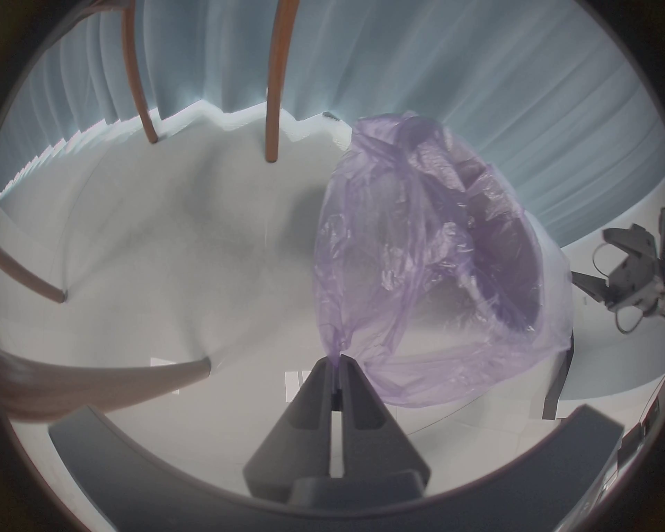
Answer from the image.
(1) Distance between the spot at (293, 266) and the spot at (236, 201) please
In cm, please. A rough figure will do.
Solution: 17 cm
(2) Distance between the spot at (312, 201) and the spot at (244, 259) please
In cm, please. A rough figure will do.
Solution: 18 cm
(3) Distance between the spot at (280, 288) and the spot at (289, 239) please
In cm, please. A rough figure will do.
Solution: 9 cm
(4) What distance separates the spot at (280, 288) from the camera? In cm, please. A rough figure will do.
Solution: 28 cm
